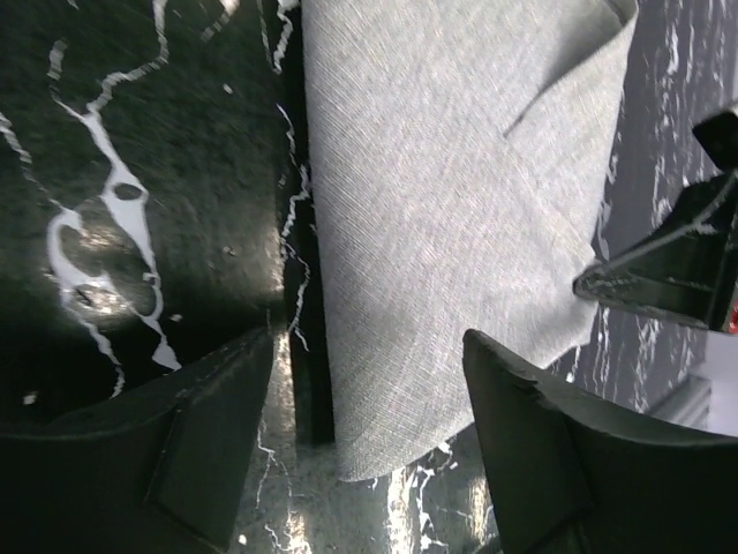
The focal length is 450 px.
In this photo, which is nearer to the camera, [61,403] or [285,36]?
[61,403]

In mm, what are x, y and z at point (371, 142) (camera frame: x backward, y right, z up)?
(-159, 0, 49)

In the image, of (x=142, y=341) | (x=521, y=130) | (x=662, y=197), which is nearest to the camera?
(x=142, y=341)

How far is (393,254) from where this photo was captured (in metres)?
0.167

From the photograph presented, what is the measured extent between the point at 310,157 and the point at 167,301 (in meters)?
0.064

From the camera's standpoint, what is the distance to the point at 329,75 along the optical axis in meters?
0.146

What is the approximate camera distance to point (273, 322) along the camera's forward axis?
0.155 meters

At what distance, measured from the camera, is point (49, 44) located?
0.347 ft

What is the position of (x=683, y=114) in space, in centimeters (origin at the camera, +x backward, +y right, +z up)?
(-44.8, 31.5, 16.8)

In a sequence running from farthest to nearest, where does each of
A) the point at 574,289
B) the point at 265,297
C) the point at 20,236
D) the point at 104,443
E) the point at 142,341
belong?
the point at 574,289 → the point at 265,297 → the point at 142,341 → the point at 20,236 → the point at 104,443

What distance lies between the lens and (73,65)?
0.358ft

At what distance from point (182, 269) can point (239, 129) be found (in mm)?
46

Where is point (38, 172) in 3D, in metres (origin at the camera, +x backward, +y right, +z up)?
(-0.107, -0.080, 0.026)

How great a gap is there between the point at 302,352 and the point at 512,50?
18.4 centimetres

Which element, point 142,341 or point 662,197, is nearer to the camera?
point 142,341

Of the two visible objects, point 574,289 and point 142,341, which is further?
point 574,289

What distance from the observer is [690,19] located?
43.0 cm

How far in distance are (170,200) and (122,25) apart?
4.5 cm

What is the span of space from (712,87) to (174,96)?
0.611m

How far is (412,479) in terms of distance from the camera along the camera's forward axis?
0.216 m

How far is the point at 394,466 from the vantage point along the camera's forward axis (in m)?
0.170

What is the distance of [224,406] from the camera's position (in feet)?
0.345

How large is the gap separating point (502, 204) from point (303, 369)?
12.7 cm
